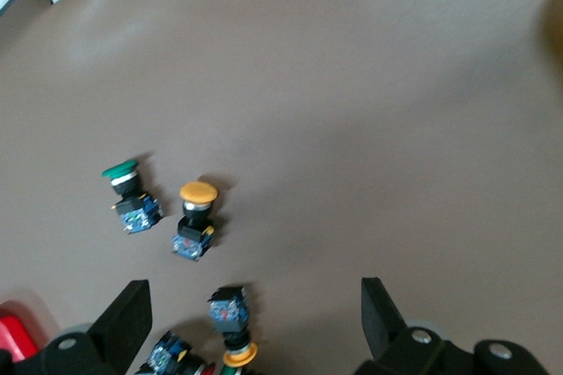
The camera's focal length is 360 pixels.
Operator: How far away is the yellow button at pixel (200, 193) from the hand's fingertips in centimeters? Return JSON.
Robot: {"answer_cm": 21.7}
